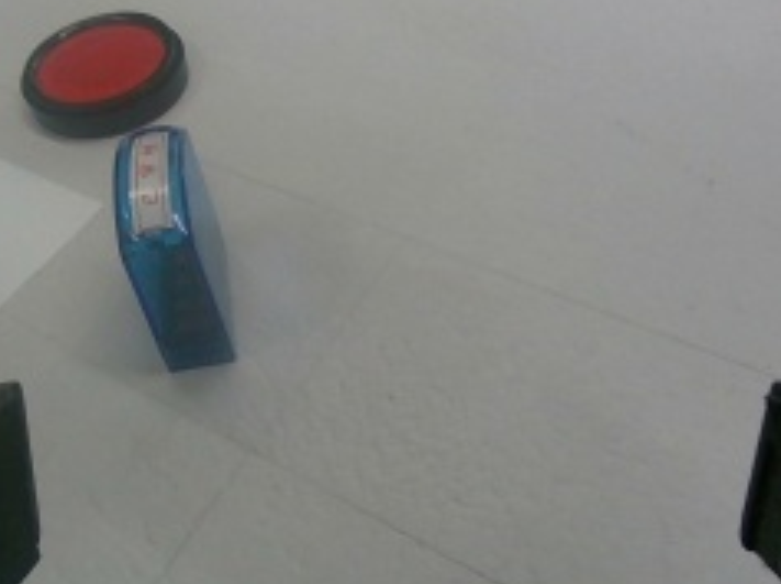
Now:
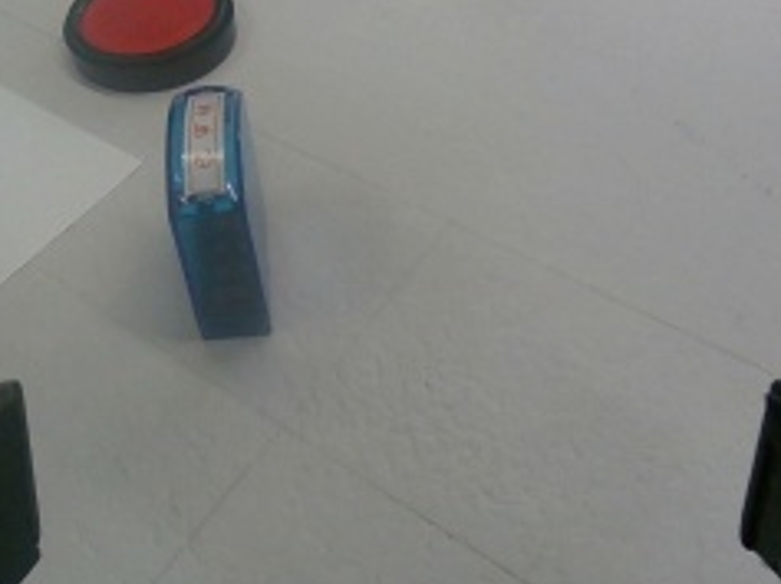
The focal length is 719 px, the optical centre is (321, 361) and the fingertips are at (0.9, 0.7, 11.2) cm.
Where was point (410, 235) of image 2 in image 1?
[366, 254]
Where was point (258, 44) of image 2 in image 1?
[210, 83]
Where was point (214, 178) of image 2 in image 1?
[161, 214]
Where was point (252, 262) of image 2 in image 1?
[207, 291]
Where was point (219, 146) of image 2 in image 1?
[164, 183]
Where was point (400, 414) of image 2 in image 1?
[366, 428]
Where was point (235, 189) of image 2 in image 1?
[183, 222]
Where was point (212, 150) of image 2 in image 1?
[158, 186]
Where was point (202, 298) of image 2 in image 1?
[163, 331]
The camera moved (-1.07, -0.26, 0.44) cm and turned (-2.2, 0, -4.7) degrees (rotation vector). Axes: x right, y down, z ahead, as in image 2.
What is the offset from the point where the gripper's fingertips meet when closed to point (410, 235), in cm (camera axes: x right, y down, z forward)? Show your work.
Match in image 1: (366, 254)
Lens distortion: small
Corrected for the turn = (366, 254) rotated by (2.2, 0, 4.7) degrees = (376, 230)
Disparity in x = 376 − 410 = -34 px
Pixels from centre = 376 − 321 = 55 px
Depth = (focal length × move right − pixels from centre × move ahead) / disparity = (719 × (-1.07) − 55 × 0.44) / (-34) = (-769.33 − 24.2) / (-34) = -793.53 / (-34) = 23.3 cm
Right of the camera = (x − centre x) × depth / focal length = (410 − 321) × 23.3 / 719 = 2.9 cm
Down from the camera = (y − centre y) × depth / focal length = (235 − 361) × 23.3 / 719 = -4.1 cm
Offset = (right, down, depth) − fingertips = (2.9, -4.1, 23.3) − (0.9, 0.7, 11.2) = (2.0, -4.8, 12.1) cm
Between the fingers? no
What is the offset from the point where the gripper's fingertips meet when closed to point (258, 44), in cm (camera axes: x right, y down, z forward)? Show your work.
Match in image 1: (210, 83)
Lens distortion: small
Corrected for the turn = (210, 83) rotated by (2.2, 0, 4.7) degrees = (233, 42)
Disparity in x = 233 − 258 = -25 px
Pixels from centre = 233 − 321 = -88 px
Depth = (focal length × move right − pixels from centre × move ahead) / disparity = (719 × (-1.07) − (-88) × 0.44) / (-25) = (-769.33 − (-38.72)) / (-25) = -730.61 / (-25) = 29.2 cm
Right of the camera = (x − centre x) × depth / focal length = (258 − 321) × 29.2 / 719 = -2.6 cm
Down from the camera = (y − centre y) × depth / focal length = (44 − 361) × 29.2 / 719 = -12.9 cm
Offset = (right, down, depth) − fingertips = (-2.6, -12.9, 29.2) − (0.9, 0.7, 11.2) = (-3.5, -13.6, 18.0) cm
Between the fingers? no
